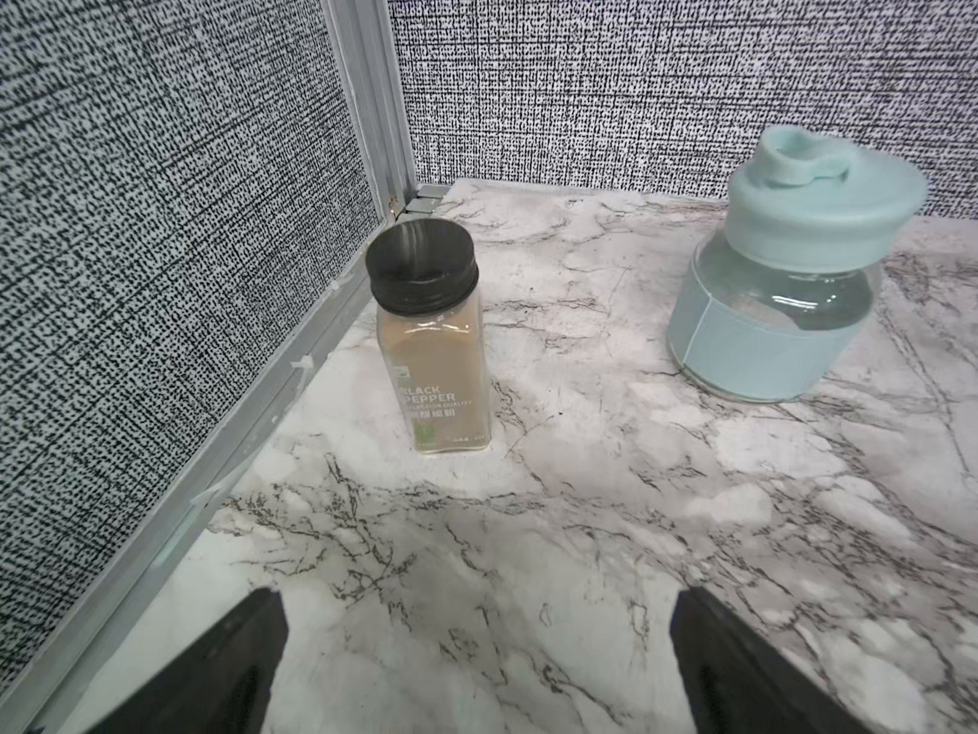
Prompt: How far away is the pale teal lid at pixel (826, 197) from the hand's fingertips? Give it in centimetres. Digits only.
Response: 18.9

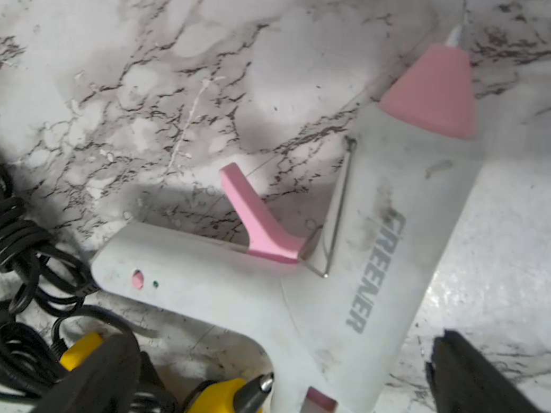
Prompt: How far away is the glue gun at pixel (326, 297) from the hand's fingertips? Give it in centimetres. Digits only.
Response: 3.4

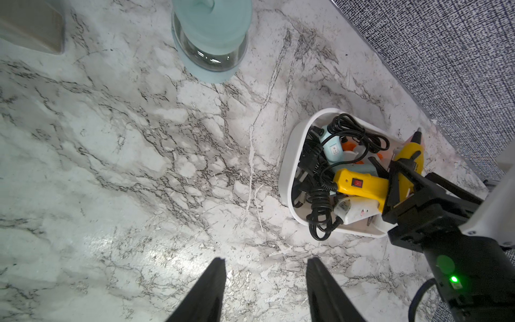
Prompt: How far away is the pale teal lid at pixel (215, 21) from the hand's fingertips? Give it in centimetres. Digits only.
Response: 17.5

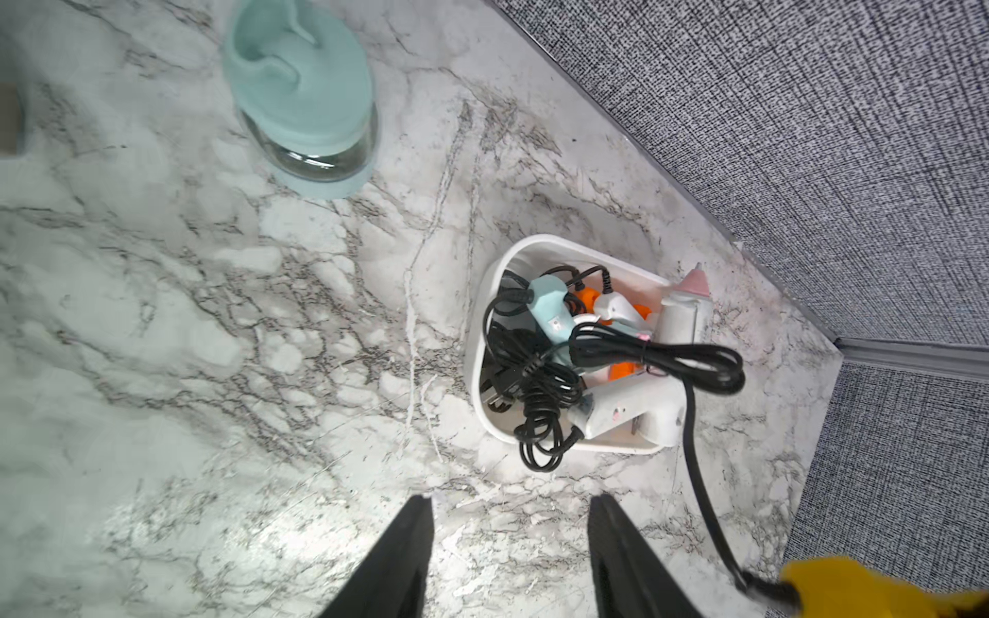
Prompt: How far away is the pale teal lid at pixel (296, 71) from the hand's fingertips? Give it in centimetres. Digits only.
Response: 19.8

